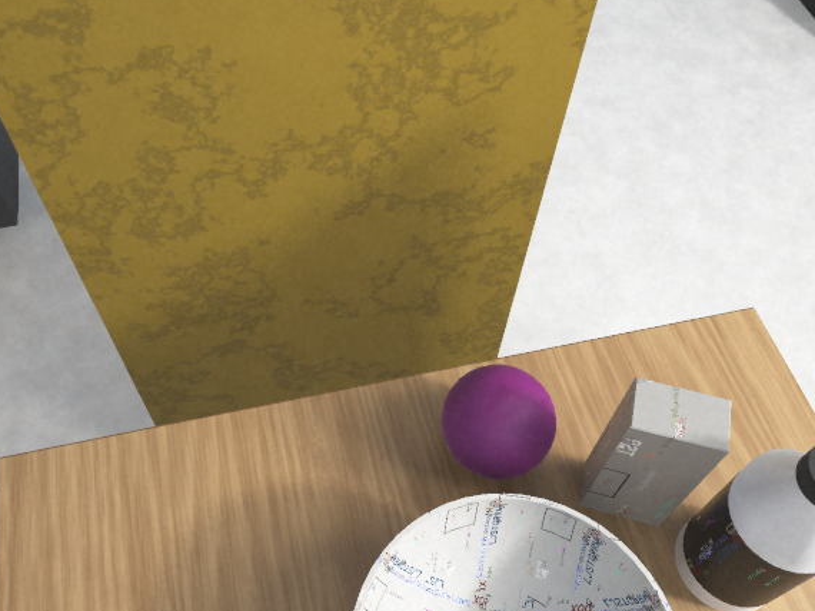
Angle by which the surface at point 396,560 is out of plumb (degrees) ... 22
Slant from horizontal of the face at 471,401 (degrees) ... 35
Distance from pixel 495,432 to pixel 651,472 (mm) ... 82
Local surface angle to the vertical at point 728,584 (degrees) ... 0
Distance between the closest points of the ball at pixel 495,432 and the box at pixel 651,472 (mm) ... 25
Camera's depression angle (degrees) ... 57
